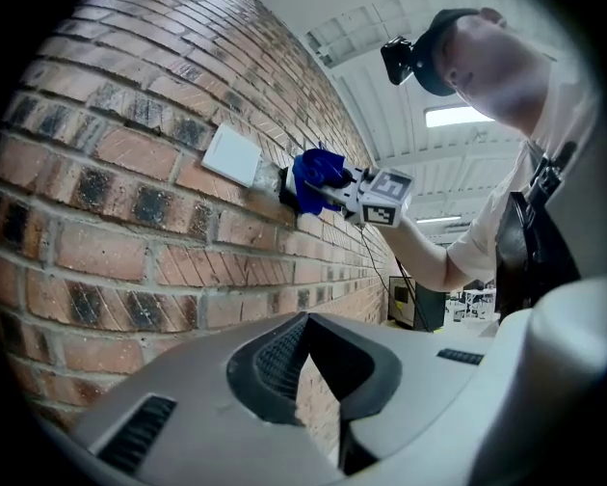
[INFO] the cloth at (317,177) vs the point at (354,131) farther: the point at (354,131)
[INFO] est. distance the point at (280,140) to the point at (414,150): 94.1 inches
